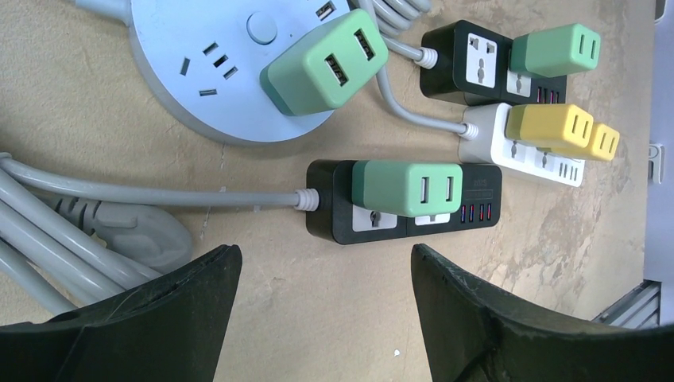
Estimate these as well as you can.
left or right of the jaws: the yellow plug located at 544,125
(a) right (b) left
a
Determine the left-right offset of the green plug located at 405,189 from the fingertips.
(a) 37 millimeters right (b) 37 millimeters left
a
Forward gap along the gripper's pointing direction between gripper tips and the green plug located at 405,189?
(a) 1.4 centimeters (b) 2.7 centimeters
b
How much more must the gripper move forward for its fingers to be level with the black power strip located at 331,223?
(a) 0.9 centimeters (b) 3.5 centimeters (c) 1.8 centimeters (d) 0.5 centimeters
b
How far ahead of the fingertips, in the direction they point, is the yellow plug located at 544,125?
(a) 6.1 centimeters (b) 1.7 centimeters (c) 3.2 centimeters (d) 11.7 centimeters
d
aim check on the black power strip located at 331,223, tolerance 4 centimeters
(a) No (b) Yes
b
